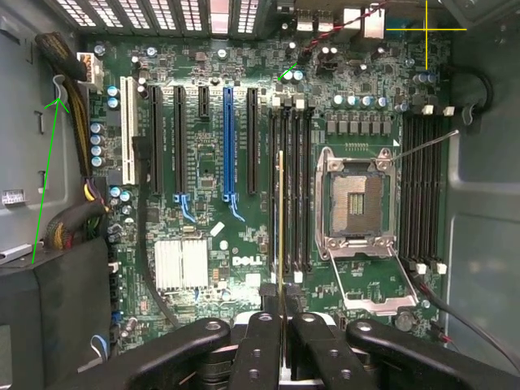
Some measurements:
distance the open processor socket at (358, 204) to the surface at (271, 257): 9.2 cm
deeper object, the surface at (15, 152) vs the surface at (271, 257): the surface at (271, 257)
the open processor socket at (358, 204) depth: 29.3 cm
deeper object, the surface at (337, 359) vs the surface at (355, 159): the surface at (355, 159)
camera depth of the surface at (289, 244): 28.7 cm
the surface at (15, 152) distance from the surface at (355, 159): 25.1 cm
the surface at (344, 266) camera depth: 29.8 cm
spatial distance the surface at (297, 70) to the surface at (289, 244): 15.4 cm
